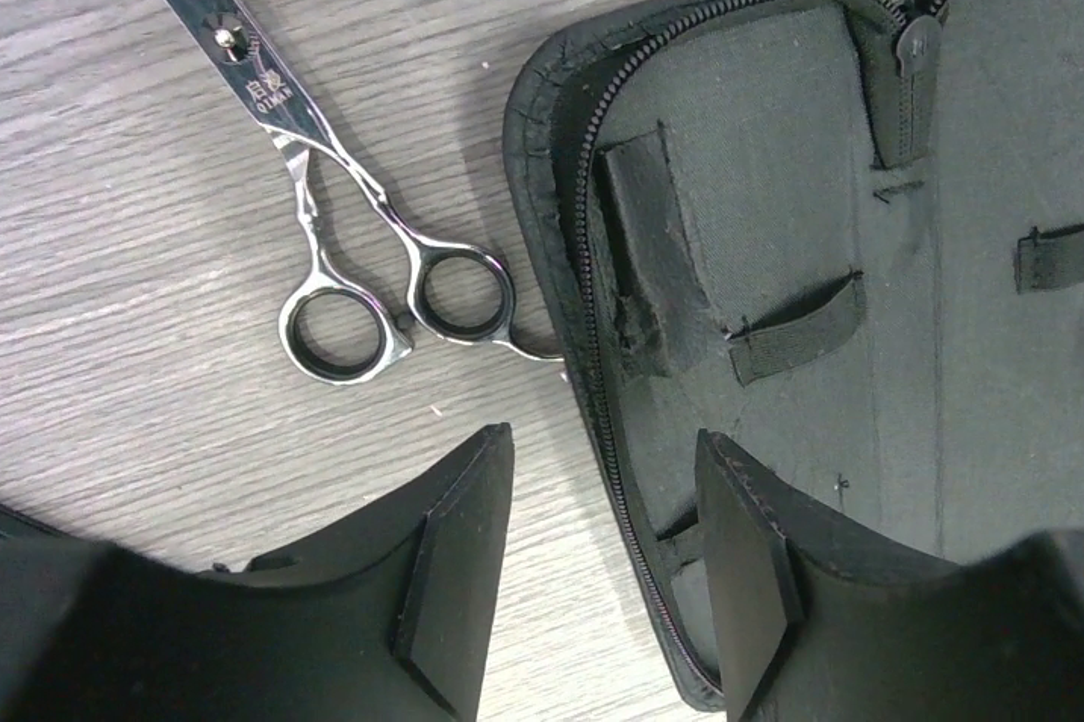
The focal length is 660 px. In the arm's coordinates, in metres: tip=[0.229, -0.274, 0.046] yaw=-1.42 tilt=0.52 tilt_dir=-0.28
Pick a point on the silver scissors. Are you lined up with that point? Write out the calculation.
Silver scissors: pixel (232, 40)
Going straight down, the gripper lands at: (594, 429)
Offset right in the picture ≈ -0.066 m
Offset up in the picture ≈ 0.083 m
Picture right, in the arm's axes = (cos(yaw), sin(yaw)) = (cos(-1.42), sin(-1.42)) = (0.150, -0.989)
Picture up, in the arm's axes = (-sin(yaw), cos(yaw)) = (0.989, 0.150)
Move = offset right × picture right + offset up × picture up = -0.066 × (0.150, -0.989) + 0.083 × (0.989, 0.150) = (0.072, 0.078) m
New position = tip + move = (0.229, -0.274) + (0.072, 0.078) = (0.301, -0.196) m
Length of the move = √(0.072² + 0.078²) = 0.106 m
Lined up (within 0.02 m)? 0.106 ≥ 0.02, so no
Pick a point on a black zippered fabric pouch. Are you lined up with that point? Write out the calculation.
Black zippered fabric pouch: pixel (887, 203)
Going straight down, the gripper lands at: (594, 429)
Offset right in the picture ≈ 0.077 m
Offset up in the picture ≈ 0.047 m
Picture right, in the arm's axes = (cos(yaw), sin(yaw)) = (cos(-1.42), sin(-1.42)) = (0.150, -0.989)
Picture up, in the arm's axes = (-sin(yaw), cos(yaw)) = (0.989, 0.150)
Move = offset right × picture right + offset up × picture up = 0.077 × (0.150, -0.989) + 0.047 × (0.989, 0.150) = (0.058, -0.069) m
New position = tip + move = (0.229, -0.274) + (0.058, -0.069) = (0.287, -0.343) m
Length of the move = √(0.058² + (-0.069)²) = 0.090 m
Lined up (within 0.02 m)? 0.090 ≥ 0.02, so no
